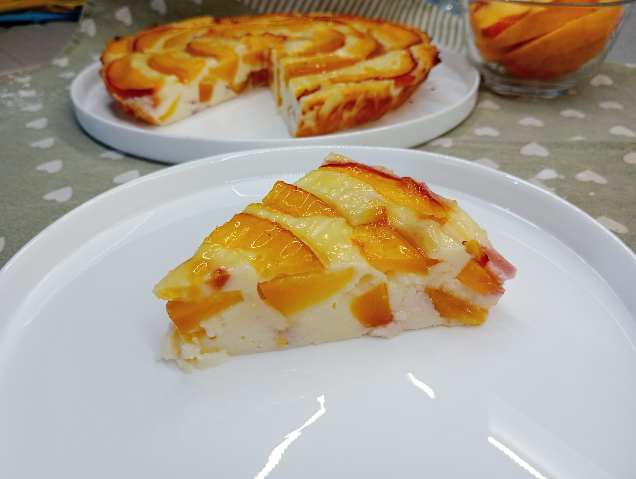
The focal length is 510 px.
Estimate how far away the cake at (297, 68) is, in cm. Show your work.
Endpoints: (101, 60), (440, 60)
Physical span ~ 24.0 cm
Apparent span = 440 - 101 = 339 px
Depth = focal length * physical span / apparent span = 510 * 24.0 / 339 = 36.1 cm
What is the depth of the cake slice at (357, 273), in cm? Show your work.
Endpoints: (154, 291), (489, 240)
Physical span ~ 11.0 cm
Apparent span = sqrt((489 - 154)**2 + (291 - 240)**2) = 339 px
Depth = focal length * physical span / apparent span = 510 * 11.0 / 339 = 16.5 cm
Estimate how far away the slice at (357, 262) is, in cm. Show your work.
Endpoints: (154, 292), (489, 239)
Physical span ~ 11.0 cm
Apparent span = sqrt((489 - 154)**2 + (292 - 239)**2) = 339 px
Depth = focal length * physical span / apparent span = 510 * 11.0 / 339 = 16.5 cm
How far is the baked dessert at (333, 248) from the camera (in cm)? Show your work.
Endpoints: (153, 292), (488, 239)
Physical span ~ 11.0 cm
Apparent span = sqrt((488 - 153)**2 + (292 - 239)**2) = 339 px
Depth = focal length * physical span / apparent span = 510 * 11.0 / 339 = 16.5 cm
